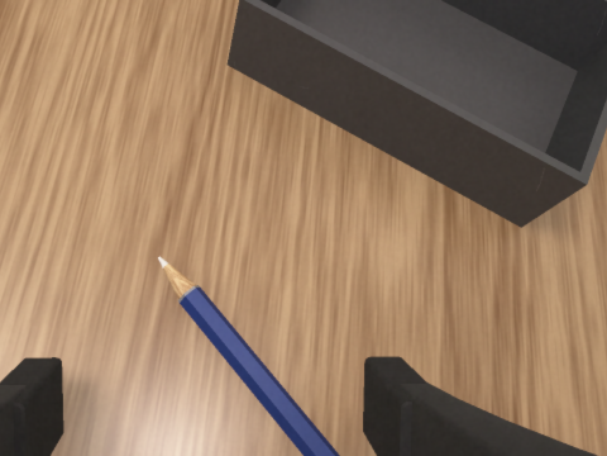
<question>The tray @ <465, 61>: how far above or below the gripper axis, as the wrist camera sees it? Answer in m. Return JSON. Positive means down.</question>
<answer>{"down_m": -0.096}</answer>
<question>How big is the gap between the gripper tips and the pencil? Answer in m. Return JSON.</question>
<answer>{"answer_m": 0.018}</answer>
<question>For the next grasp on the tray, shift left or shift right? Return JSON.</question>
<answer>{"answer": "right"}</answer>
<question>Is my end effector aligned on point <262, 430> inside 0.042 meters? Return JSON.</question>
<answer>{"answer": true}</answer>
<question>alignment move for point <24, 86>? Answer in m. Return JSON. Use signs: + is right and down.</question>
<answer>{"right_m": -0.063, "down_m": -0.083}</answer>
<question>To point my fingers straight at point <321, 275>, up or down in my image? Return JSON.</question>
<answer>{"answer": "up"}</answer>
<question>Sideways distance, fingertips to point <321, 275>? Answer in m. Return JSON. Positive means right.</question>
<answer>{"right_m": 0.033}</answer>
